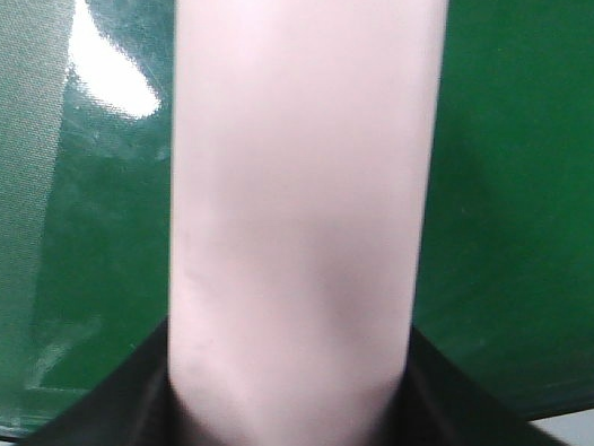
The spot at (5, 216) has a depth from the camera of 10 in.
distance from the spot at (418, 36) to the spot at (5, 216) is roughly 9 in
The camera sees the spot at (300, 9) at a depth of 3 in.
